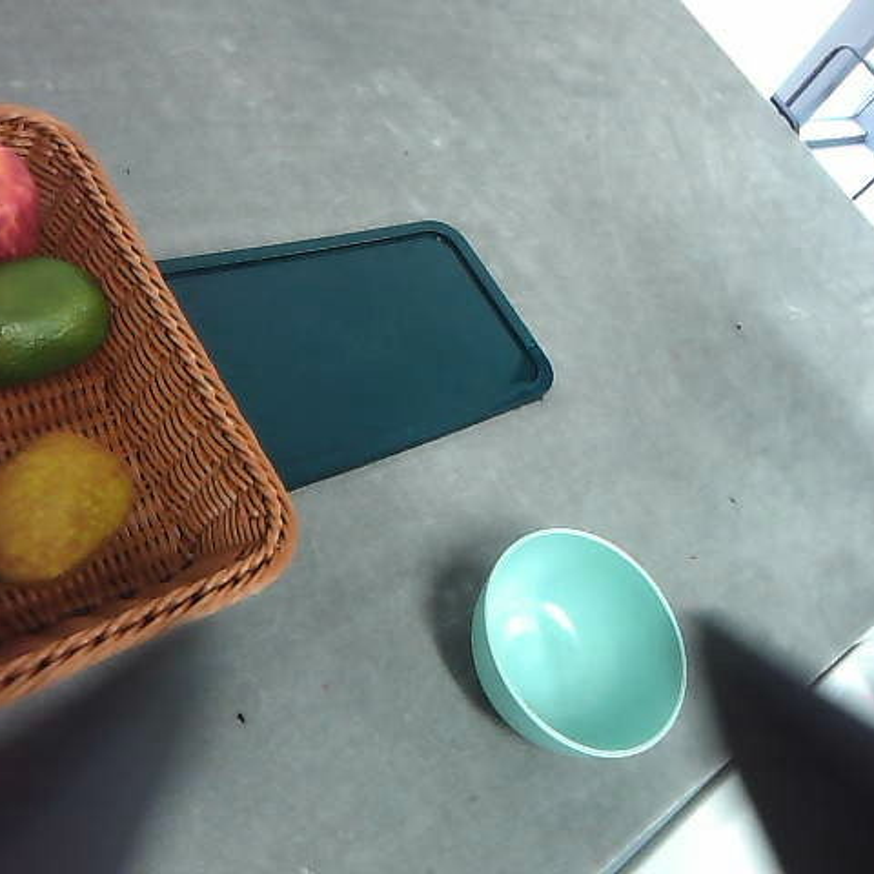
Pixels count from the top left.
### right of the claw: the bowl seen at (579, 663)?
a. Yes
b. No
a

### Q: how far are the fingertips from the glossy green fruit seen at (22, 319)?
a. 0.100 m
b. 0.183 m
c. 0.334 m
c

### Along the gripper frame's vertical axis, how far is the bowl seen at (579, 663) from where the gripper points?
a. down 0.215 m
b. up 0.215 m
a

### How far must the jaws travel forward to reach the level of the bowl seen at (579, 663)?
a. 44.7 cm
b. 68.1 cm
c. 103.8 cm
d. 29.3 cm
d

